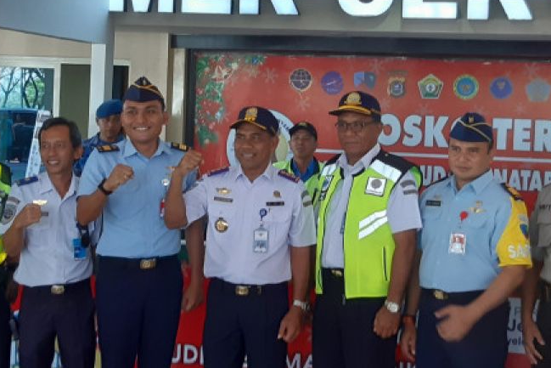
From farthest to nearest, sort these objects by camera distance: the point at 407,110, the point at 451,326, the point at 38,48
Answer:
the point at 38,48
the point at 407,110
the point at 451,326

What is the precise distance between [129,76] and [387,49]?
7.93 ft

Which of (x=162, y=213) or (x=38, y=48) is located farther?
(x=38, y=48)

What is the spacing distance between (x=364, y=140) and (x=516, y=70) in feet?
12.0

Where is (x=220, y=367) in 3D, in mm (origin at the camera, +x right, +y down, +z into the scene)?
(-233, 775, 4091)

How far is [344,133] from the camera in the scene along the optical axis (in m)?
4.07

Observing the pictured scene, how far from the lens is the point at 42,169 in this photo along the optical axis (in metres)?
4.74

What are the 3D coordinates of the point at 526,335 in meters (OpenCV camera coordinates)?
(1.04, 0.63, 3.98)

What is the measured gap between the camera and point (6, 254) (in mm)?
4245

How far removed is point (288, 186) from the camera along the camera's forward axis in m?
4.12

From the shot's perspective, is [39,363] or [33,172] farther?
[33,172]

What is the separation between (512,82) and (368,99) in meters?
3.57

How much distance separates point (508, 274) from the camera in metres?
3.75

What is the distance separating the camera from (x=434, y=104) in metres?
7.52

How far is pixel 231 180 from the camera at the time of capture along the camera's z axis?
415 cm

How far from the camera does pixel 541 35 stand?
7054 mm

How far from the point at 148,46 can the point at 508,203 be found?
525 centimetres

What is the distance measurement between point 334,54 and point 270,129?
389 centimetres

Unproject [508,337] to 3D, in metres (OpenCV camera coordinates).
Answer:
(1.05, 0.69, 4.34)

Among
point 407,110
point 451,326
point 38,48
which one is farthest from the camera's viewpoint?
point 38,48

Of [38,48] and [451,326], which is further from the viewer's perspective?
[38,48]

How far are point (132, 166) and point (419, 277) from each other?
4.35ft

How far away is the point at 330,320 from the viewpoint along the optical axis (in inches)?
159
